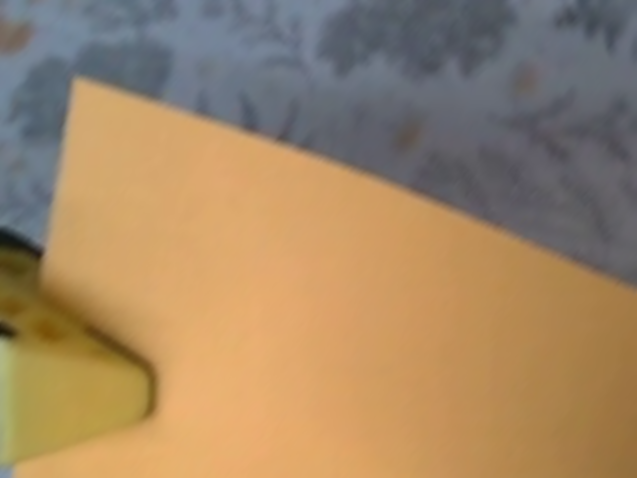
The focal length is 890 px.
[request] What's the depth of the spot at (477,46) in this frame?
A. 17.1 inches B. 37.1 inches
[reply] A
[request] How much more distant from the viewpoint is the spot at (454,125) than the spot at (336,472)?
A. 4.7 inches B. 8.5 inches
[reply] B
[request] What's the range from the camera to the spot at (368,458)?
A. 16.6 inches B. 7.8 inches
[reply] B
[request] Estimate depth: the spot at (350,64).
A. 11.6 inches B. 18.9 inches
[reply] B
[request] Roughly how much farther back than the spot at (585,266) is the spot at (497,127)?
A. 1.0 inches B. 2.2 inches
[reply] B
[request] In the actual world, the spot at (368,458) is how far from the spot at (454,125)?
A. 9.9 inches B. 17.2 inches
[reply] A
